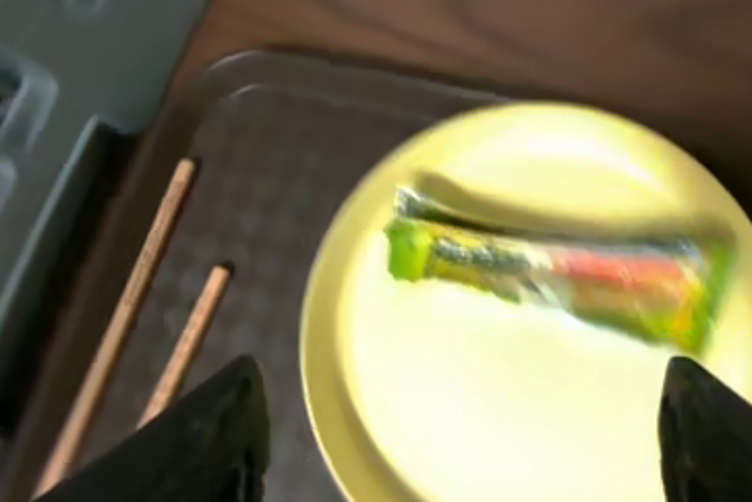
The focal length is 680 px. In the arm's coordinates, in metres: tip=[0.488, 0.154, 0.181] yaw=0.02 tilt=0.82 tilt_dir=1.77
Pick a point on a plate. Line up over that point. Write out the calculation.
Plate: at (483, 401)
Where the gripper would land: (543, 427)
Gap right in the image ≈ -0.023 m
Gap up in the image ≈ 0.009 m
Image right, in the arm's axes = (cos(yaw), sin(yaw)) = (cos(0.02), sin(0.02)) = (1.000, 0.020)
Image up, in the arm's axes = (-sin(yaw), cos(yaw)) = (-0.020, 1.000)
Move = gap right * image right + gap up * image up = -0.023 * (1.000, 0.020) + 0.009 * (-0.020, 1.000) = (-0.023, 0.009) m
Target = tip + move = (0.488, 0.154) + (-0.023, 0.009) = (0.465, 0.163) m
Length of the move = sqrt((-0.023)^2 + 0.009^2) = 0.025 m
Lined up before the move (within 0.02 m)? 0.025 >= 0.02, so no
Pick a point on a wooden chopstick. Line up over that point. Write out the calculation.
Wooden chopstick: at (146, 264)
Where the gripper would land: (543, 427)
Gap right in the image ≈ -0.183 m
Gap up in the image ≈ 0.070 m
Image right, in the arm's axes = (cos(yaw), sin(yaw)) = (cos(0.02), sin(0.02)) = (1.000, 0.020)
Image up, in the arm's axes = (-sin(yaw), cos(yaw)) = (-0.020, 1.000)
Move = gap right * image right + gap up * image up = -0.183 * (1.000, 0.020) + 0.070 * (-0.020, 1.000) = (-0.184, 0.066) m
Target = tip + move = (0.488, 0.154) + (-0.184, 0.066) = (0.304, 0.220) m
Length of the move = sqrt((-0.184)^2 + 0.066^2) = 0.195 m
Lined up before the move (within 0.02 m)? 0.195 >= 0.02, so no
